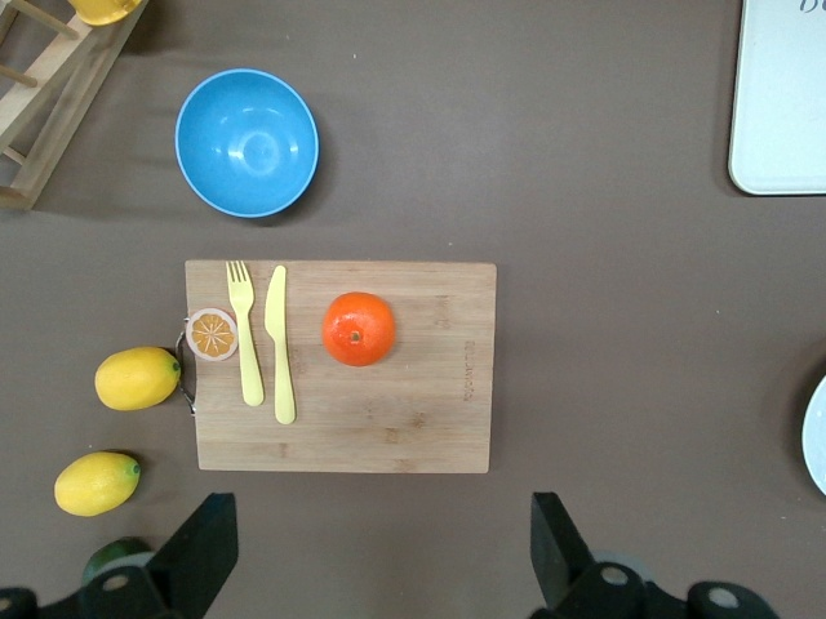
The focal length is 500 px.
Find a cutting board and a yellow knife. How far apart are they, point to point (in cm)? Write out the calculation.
Cutting board: pixel (405, 413), depth ≈ 55.3 cm
Yellow knife: pixel (276, 295), depth ≈ 52.8 cm
Difference across the image ≈ 18.7 cm
Depth difference = 55.3 − 52.8 = 2.5 cm
Total distance = √(difference across the image² + depth difference²) = √(18.7² + 2.5²) = 18.9 cm
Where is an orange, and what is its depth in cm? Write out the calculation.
Pixel: (359, 325)
Edges: (358, 292), (358, 365)
Size in pixels = 365 − 292 = 73 px
Actual size ≈ 7.3 cm
Depth = focal length × actual size ÷ size in pixels = 500 × 7.3 ÷ 73 = 50.0 cm
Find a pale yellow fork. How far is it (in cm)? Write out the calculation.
Pixel: (241, 295)
Edges: (237, 260), (253, 405)
Size in pixels = √((253 − 237)² + (405 − 260)²) = 146 px
Actual size ≈ 15.7 cm
Depth = focal length × actual size ÷ size in pixels = 500 × 15.7 ÷ 146 = 53.8 cm
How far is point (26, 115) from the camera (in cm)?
45.4
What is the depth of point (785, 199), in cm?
53.3
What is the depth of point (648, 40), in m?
0.51
